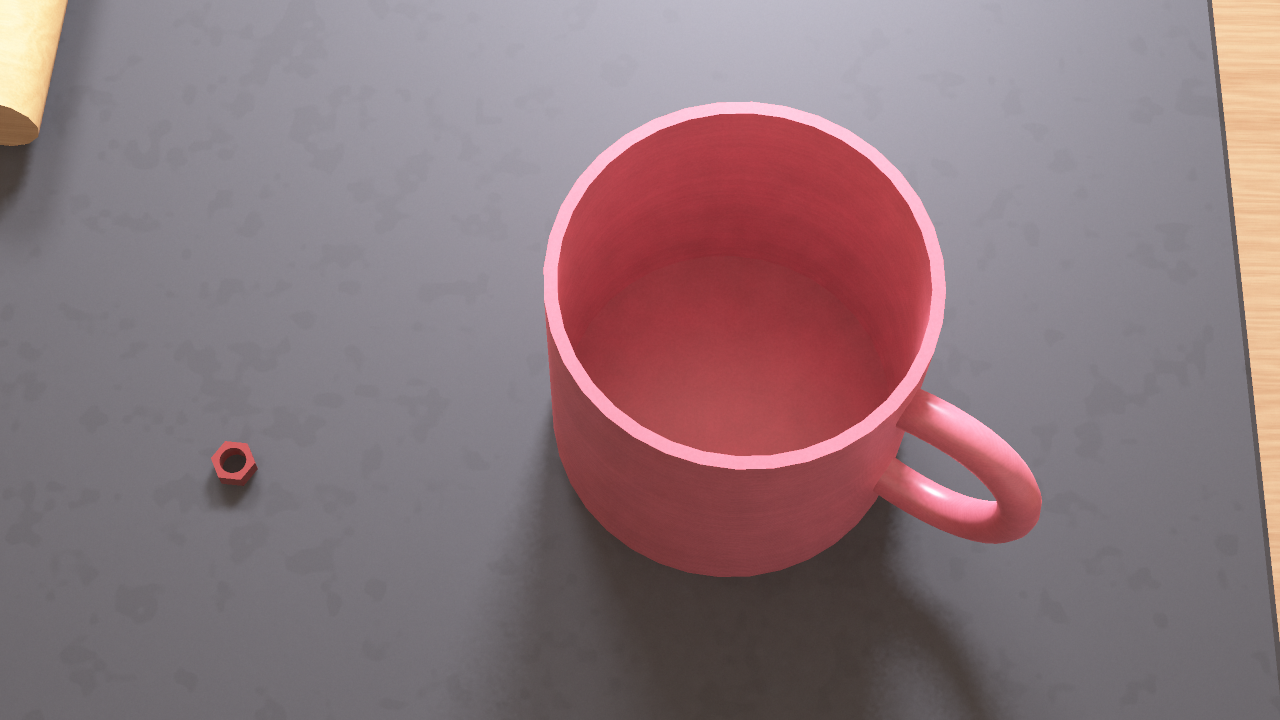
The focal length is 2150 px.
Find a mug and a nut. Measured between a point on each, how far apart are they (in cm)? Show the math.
Mug: at (755, 345), depth ≈ 54.9 cm
Nut: at (228, 452), depth ≈ 53.8 cm
Difference in the image plane ≈ 13.5 cm
Depth difference = 54.9 - 53.8 = 1.1 cm
Straight-line distance = √(difference in the image plane² + depth difference²) = √(13.5² + 1.1²) = 13.5 cm
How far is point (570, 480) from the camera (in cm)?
53.7
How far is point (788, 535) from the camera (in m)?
0.504
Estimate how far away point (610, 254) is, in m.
0.528
